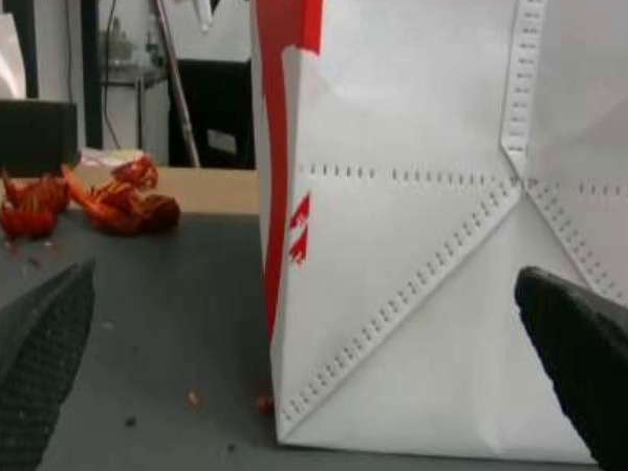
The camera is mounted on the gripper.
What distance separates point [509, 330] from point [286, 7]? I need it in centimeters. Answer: Point [509, 330] and point [286, 7] sit about 14.4 cm from each other.
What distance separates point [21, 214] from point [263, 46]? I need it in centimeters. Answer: Point [21, 214] and point [263, 46] sit about 30.4 cm from each other.
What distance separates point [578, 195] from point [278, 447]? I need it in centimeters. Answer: Point [578, 195] and point [278, 447] sit about 15.5 cm from each other.
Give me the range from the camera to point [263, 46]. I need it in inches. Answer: Point [263, 46] sits 10.1 in from the camera.
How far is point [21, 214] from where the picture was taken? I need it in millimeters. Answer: In camera coordinates, point [21, 214] has a depth of 435 mm.
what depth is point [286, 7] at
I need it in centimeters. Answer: Relative to the camera, point [286, 7] sits at a depth of 21.8 cm.
